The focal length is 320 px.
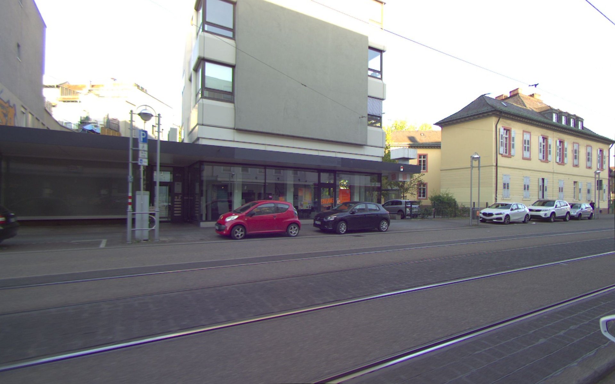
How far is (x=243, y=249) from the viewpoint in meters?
9.20

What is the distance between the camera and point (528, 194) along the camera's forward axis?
3100 cm

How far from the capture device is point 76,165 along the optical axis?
1500 centimetres

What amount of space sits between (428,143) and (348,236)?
37.0m

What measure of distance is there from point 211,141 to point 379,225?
931 cm

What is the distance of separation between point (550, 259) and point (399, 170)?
13.7 m

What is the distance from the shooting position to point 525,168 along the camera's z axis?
30.7 m

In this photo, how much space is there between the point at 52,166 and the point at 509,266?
59.6 feet

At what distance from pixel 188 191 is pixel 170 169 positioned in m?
1.52

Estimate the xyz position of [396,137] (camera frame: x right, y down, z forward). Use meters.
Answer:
(12.79, -8.05, 46.61)

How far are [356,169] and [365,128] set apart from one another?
107 inches

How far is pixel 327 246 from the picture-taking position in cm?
973

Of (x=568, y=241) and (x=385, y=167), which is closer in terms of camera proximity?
(x=568, y=241)

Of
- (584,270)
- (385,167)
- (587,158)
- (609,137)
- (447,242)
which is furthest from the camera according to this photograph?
(609,137)

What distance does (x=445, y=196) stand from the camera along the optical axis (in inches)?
1004

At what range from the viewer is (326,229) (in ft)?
49.2

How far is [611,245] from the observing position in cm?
963

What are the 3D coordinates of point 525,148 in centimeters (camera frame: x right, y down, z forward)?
(2109, -426, 3078)

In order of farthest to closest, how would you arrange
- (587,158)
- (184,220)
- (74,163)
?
(587,158)
(184,220)
(74,163)

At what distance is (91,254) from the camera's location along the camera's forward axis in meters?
8.16

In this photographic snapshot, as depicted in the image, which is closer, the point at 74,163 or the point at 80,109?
the point at 74,163

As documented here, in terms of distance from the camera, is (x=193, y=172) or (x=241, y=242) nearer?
(x=241, y=242)

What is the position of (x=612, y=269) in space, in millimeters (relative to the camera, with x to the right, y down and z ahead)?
(6175, 1480, 6424)
